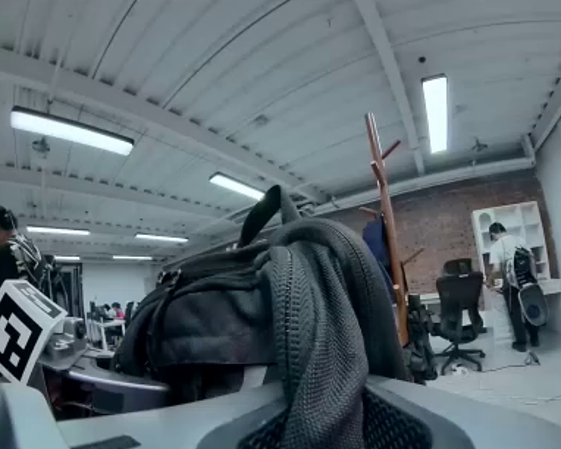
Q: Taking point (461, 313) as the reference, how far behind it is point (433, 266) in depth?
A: Estimated 1.32m.
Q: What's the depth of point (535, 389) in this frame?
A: It's about 0.66m away.
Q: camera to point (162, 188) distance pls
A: It's about 3.66m away.
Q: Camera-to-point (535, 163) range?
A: About 1.93m.
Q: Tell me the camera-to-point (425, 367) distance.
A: Somewhere near 0.47m.
